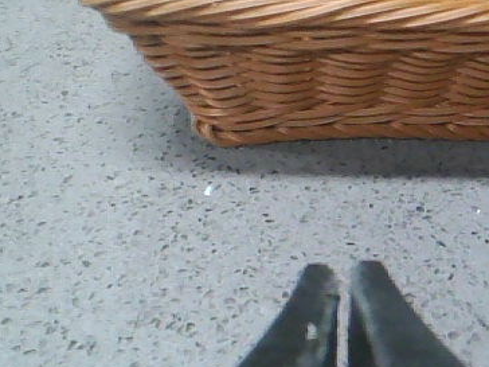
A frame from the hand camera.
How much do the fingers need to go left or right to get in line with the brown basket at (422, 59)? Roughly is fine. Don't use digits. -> Twenty-five millimetres right.
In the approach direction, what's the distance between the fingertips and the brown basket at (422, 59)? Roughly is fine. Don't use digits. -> Ninety-five millimetres.
